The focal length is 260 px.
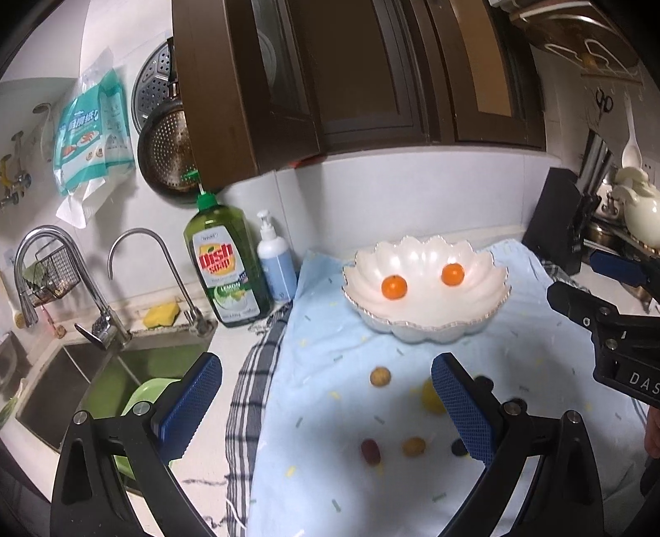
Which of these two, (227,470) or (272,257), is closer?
(227,470)

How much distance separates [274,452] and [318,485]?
6.5 centimetres

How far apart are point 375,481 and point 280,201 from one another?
0.47m

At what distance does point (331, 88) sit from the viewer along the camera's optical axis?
511 millimetres

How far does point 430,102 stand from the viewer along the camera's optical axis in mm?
483

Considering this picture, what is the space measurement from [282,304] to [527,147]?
30.52 inches

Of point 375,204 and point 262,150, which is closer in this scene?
point 262,150

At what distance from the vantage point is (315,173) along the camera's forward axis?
460 millimetres

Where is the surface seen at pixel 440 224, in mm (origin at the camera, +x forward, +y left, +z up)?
(527, -244, 99)

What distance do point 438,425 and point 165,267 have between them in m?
0.61

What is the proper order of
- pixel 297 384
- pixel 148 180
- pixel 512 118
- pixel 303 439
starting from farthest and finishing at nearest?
1. pixel 512 118
2. pixel 148 180
3. pixel 297 384
4. pixel 303 439

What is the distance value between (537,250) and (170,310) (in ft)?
2.95

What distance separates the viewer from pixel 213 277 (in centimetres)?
40.6

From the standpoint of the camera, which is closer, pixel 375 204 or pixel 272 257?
pixel 272 257

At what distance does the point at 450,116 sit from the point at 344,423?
24.91 inches

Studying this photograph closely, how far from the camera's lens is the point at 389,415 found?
256mm

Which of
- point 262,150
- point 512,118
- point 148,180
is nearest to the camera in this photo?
point 262,150

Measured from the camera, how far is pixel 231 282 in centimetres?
41.8

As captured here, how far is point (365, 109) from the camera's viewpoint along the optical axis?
1.771 ft

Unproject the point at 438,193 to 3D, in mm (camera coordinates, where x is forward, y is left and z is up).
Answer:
(494, -229, 161)

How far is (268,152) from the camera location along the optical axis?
20.9 centimetres

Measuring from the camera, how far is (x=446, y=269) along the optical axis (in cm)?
44.3

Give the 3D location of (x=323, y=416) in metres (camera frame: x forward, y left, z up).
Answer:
(0.268, 0.008, -0.175)
